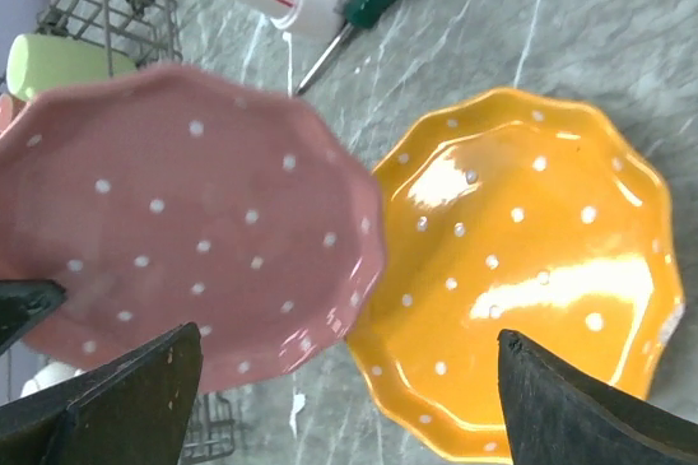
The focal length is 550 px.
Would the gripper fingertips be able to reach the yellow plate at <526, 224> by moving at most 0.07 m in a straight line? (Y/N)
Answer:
N
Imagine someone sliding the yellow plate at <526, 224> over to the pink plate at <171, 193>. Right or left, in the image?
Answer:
Left
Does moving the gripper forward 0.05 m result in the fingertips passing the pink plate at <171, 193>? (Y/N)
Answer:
N
